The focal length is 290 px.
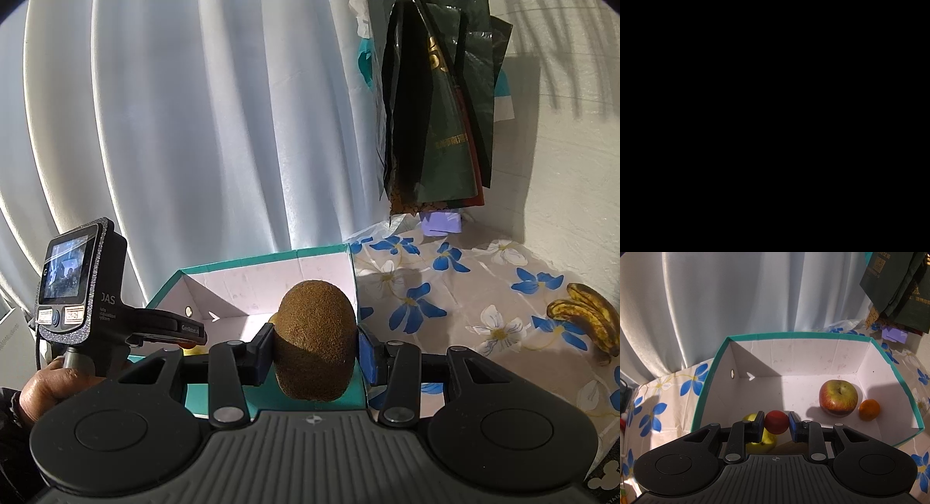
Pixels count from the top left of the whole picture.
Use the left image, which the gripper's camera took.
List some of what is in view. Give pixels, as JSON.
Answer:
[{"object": "brown kiwi", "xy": [315, 341]}, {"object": "white wall", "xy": [574, 155]}]

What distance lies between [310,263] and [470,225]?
41.3 centimetres

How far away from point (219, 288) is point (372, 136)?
1.409ft

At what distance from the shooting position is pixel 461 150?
0.333 meters

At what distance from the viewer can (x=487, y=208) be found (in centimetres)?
55.6

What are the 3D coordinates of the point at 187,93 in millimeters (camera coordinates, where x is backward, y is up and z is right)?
(-434, 311, -233)

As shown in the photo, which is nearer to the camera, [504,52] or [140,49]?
[504,52]

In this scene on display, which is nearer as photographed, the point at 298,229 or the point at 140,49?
the point at 140,49

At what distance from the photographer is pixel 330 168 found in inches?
22.62

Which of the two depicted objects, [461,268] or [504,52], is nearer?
[504,52]

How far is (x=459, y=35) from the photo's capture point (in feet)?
0.869

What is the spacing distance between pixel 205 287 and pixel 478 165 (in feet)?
1.556

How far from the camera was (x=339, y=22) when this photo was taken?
0.424m

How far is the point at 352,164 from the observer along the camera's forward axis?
0.589 meters

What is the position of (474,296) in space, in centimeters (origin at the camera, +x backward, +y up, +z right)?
(-40.6, -5.7, 25.4)

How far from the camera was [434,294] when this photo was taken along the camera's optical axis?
431 mm

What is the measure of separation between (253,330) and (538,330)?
1.427 feet

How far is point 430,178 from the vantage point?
0.395 meters
